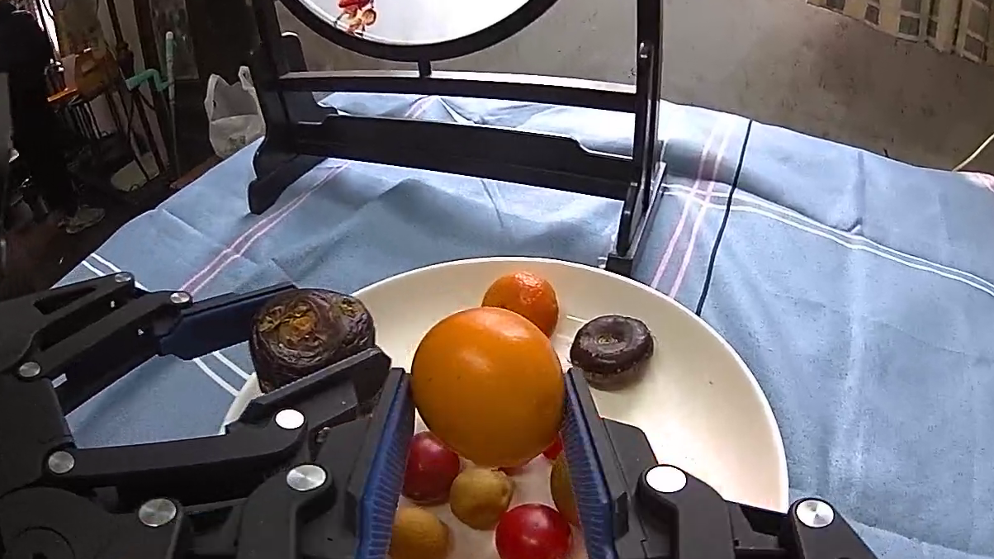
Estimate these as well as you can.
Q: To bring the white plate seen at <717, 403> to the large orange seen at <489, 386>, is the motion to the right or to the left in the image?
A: left
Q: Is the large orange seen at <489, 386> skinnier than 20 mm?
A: no
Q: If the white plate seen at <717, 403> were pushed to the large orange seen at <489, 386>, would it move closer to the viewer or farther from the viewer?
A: closer
